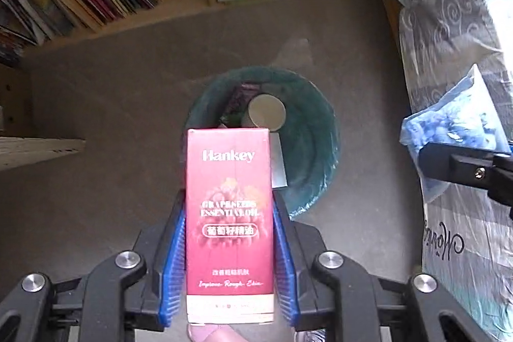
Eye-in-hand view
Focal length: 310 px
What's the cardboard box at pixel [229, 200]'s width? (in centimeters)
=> roughly 2.7 cm
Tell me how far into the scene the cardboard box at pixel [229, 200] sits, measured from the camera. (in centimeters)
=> roughly 9.8 cm
